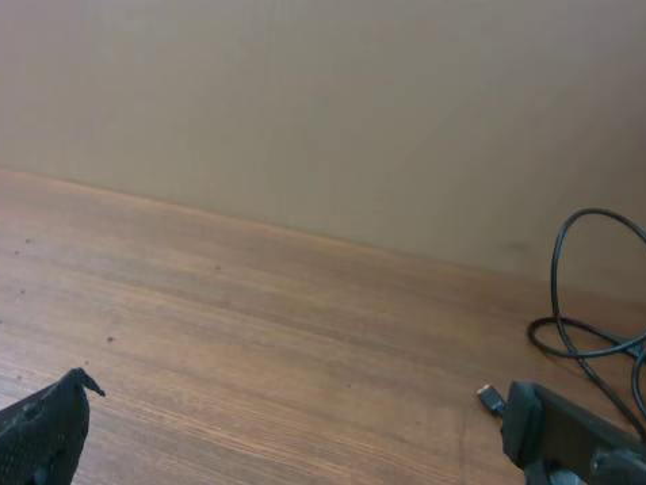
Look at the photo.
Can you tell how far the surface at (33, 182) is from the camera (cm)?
67.2 centimeters.

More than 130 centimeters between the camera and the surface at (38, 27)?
No.

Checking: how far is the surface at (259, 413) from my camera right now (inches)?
13.0 inches.

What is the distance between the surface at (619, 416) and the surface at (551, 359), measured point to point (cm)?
7.5 centimeters.

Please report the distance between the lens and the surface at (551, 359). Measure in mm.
451 millimeters.

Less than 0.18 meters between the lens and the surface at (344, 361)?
No.

